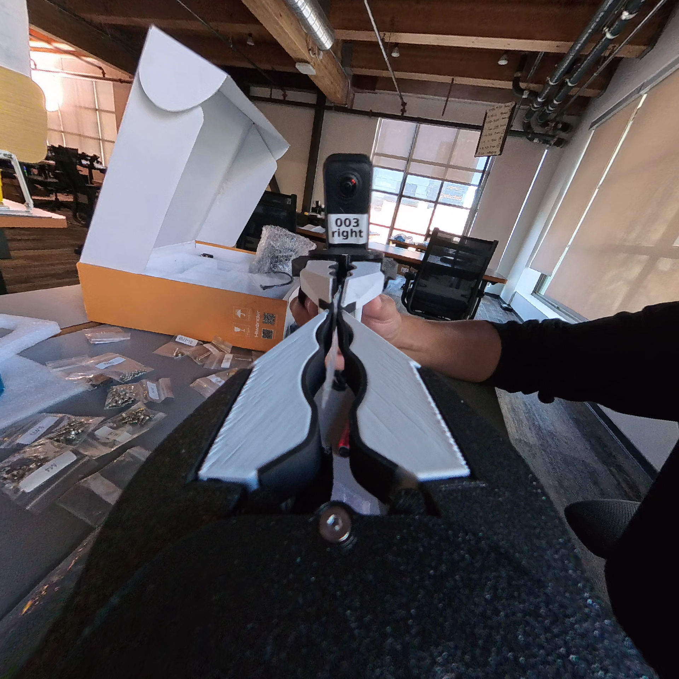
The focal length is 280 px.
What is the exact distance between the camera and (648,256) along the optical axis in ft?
7.339

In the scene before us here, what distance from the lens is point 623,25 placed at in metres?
2.465

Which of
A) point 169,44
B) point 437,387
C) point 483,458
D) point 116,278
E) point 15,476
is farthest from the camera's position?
point 116,278

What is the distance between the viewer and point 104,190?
1.147 feet

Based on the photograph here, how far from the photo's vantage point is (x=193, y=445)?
7.0 cm

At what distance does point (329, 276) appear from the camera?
17.9 cm

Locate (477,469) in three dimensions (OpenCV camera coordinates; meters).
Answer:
(0.031, 0.030, 0.065)

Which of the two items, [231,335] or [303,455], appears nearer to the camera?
[303,455]

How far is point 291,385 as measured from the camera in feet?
0.287

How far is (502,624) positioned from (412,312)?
2350mm

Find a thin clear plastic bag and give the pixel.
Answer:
(329,389)

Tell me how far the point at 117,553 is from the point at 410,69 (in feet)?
20.239

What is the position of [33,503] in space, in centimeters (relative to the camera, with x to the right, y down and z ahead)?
(-20.6, 11.0, 19.1)

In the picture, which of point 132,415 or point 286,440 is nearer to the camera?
point 286,440

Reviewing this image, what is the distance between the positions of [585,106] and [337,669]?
6755 mm

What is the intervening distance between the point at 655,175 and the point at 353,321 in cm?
381.2

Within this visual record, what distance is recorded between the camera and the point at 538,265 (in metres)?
4.385

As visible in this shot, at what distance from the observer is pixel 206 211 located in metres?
0.636
